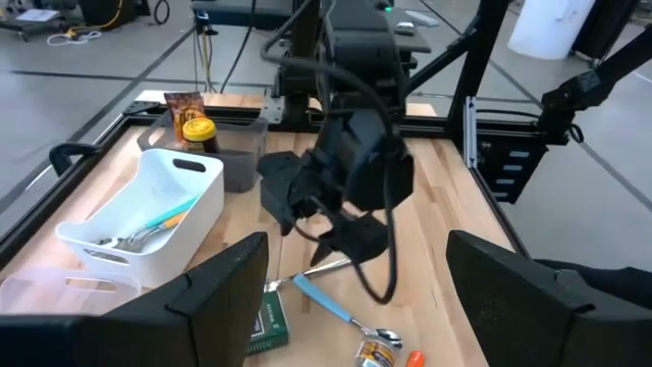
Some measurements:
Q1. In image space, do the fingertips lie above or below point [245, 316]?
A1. Above

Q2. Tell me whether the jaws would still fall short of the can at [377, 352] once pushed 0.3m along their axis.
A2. No

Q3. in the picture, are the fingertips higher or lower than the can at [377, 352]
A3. Higher

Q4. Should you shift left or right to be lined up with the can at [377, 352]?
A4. Right

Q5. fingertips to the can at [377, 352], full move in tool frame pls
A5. Right by 0.039m, down by 0.219m, forward by 0.162m

